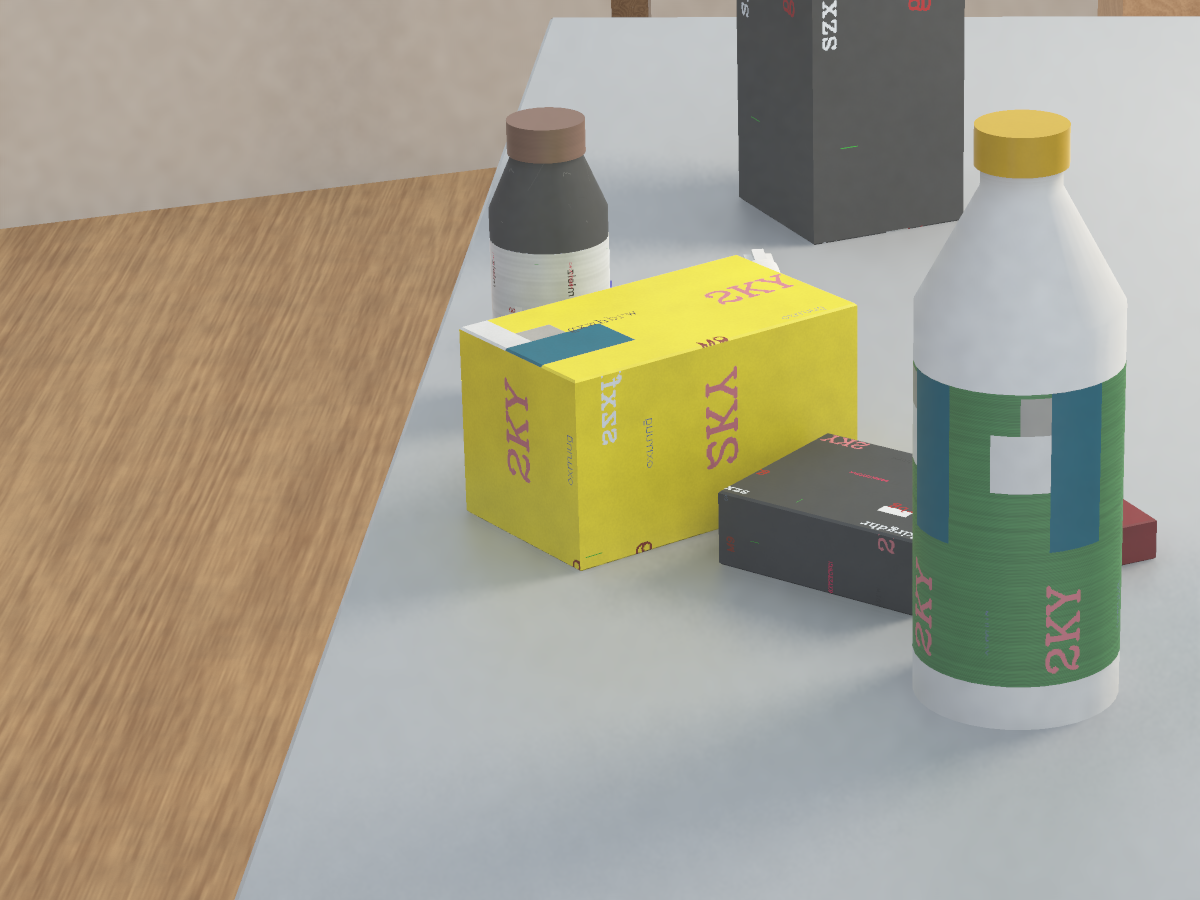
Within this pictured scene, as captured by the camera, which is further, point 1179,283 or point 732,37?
point 732,37

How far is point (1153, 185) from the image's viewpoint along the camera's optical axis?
1829 mm

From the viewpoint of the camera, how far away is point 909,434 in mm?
1556

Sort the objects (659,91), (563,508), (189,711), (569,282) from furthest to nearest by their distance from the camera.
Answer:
(189,711) → (659,91) → (569,282) → (563,508)

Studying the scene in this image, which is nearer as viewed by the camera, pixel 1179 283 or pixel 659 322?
pixel 659 322

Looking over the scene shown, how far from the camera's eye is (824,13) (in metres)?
1.73

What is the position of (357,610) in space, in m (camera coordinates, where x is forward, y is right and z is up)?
(1.416, -0.083, -0.055)

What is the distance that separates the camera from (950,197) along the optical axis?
1784 millimetres

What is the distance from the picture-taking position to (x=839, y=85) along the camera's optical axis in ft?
5.72

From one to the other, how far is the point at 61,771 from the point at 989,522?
1891 millimetres

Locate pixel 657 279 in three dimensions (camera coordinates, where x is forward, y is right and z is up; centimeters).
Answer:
(151.1, 2.1, 6.3)

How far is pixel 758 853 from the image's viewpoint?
48.79 inches

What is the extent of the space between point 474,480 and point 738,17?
1.254 ft

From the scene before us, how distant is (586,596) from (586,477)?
0.04m

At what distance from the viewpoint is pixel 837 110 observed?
1746 mm

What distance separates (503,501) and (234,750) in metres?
1.68

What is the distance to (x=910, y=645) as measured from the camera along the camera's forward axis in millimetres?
1377

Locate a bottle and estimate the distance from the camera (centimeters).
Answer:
[1018,447], 127.8 centimeters
